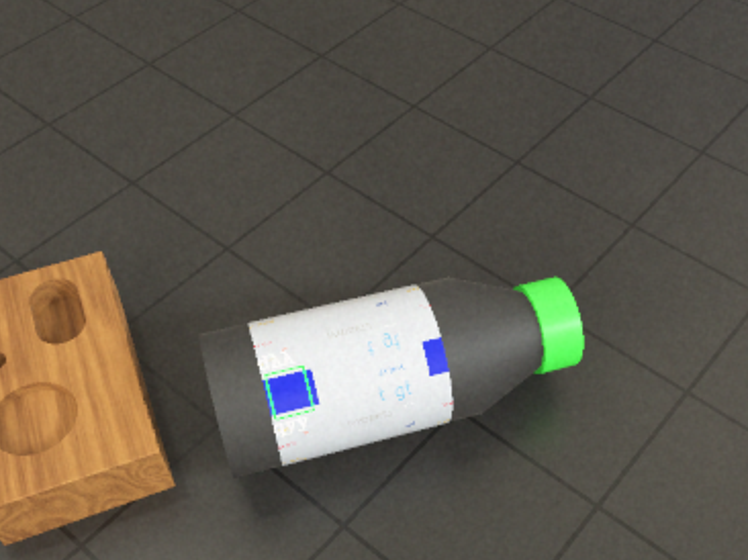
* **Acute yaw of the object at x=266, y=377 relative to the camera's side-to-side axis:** 16°
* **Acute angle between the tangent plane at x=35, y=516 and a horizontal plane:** 90°
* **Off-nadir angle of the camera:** 41°
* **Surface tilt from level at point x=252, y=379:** 21°
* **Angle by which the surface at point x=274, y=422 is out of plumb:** 34°
